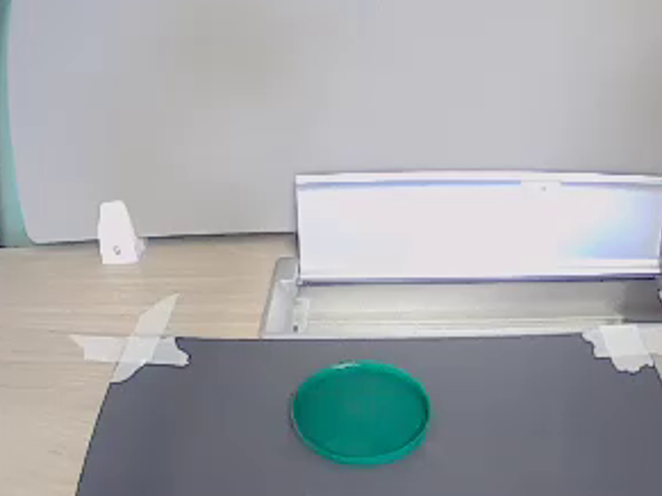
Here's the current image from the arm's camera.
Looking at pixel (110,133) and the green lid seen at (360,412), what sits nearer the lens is the green lid seen at (360,412).
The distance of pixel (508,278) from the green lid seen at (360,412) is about 22cm.
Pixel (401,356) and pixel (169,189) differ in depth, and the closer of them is pixel (401,356).
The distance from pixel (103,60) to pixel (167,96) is 8cm.
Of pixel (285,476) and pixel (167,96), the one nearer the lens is pixel (285,476).
